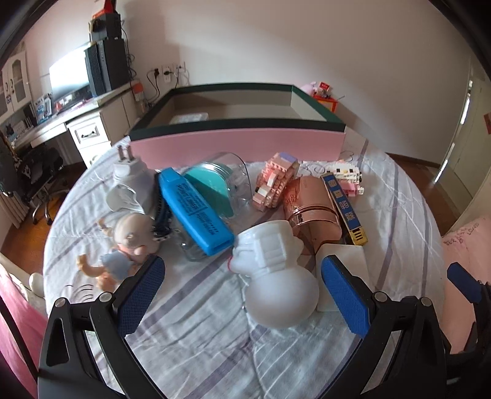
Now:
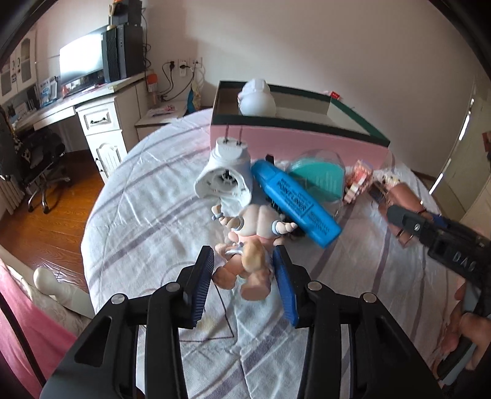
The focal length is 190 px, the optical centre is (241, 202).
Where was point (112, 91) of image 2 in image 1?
[97, 105]
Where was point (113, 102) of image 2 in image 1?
[99, 116]
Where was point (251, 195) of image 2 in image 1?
[143, 205]
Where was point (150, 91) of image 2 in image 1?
[137, 100]
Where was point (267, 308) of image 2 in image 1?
hidden
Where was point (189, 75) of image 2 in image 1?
[173, 81]
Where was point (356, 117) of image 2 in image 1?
[313, 103]
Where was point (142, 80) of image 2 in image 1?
[128, 90]
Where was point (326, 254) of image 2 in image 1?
[207, 271]
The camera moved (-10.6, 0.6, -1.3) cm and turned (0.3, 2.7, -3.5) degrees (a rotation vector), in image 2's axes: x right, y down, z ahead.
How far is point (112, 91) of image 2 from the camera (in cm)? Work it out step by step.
Match in image 1: (97, 105)
Lens distortion: too large to triangulate
Estimated depth ≈ 63.9 cm
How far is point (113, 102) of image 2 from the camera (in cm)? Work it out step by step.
Match in image 1: (99, 116)
Lens distortion: too large to triangulate
Estimated depth ≈ 67.7 cm
